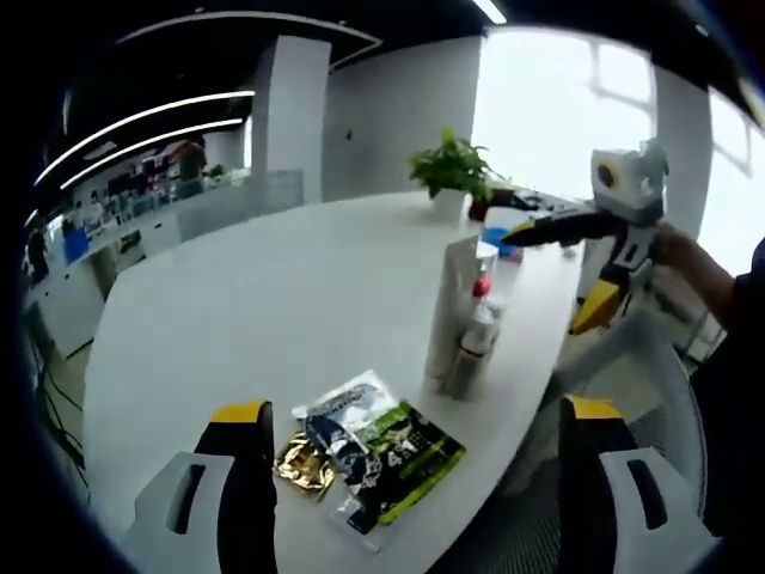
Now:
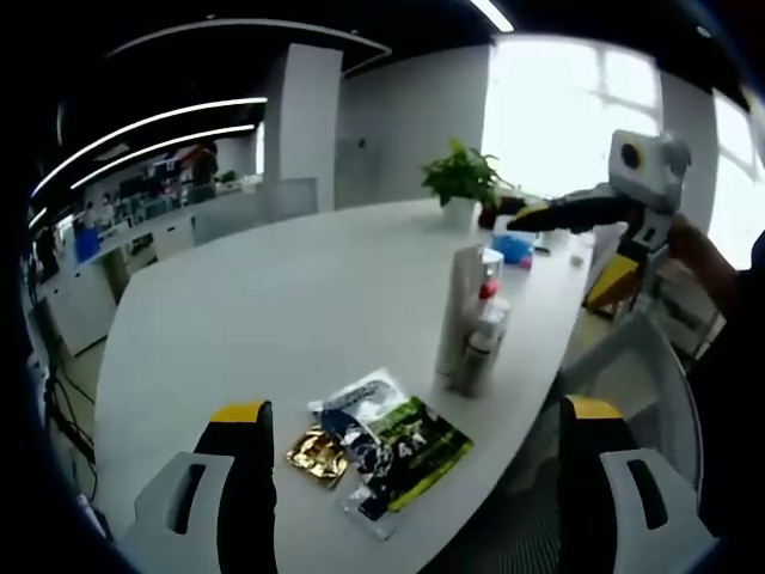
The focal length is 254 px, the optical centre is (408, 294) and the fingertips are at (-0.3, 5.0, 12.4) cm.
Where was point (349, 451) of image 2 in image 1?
[336, 461]
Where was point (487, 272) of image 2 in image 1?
[480, 267]
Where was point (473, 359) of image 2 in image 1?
[466, 362]
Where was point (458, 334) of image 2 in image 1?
[450, 334]
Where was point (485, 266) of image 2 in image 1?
[479, 261]
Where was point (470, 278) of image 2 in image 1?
[463, 274]
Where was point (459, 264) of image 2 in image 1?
[451, 260]
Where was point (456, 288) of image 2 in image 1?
[447, 285]
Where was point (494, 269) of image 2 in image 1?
[488, 264]
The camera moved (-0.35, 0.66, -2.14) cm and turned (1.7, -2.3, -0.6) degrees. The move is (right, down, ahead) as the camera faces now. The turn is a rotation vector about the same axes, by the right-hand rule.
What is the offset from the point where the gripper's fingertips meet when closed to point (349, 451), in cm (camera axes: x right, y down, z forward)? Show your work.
Same point in image 1: (336, 461)
Lens distortion: too large to triangulate
Estimated depth ≈ 22.1 cm
Right of the camera ≈ -6.0 cm
Down from the camera ≈ 16.1 cm
Offset = (right, down, depth) - fingertips = (-6.0, 16.1, 22.1) - (-0.3, 5.0, 12.4) = (-5.7, 11.1, 9.7) cm
Between the fingers? no
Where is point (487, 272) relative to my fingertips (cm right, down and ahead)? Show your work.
Same point in image 1: (480, 267)
Lens distortion: small
Corrected for the turn = (480, 267) rotated by (-1.7, 2.3, 0.6) degrees = (491, 275)
Shift in x = 491 - 487 = 4 px, too small to triangulate
Estimated depth ≈ 27.1 cm
Right of the camera ≈ 8.7 cm
Down from the camera ≈ -2.5 cm
Offset = (right, down, depth) - fingertips = (8.7, -2.5, 27.1) - (-0.3, 5.0, 12.4) = (9.0, -7.5, 14.7) cm
Between the fingers? no
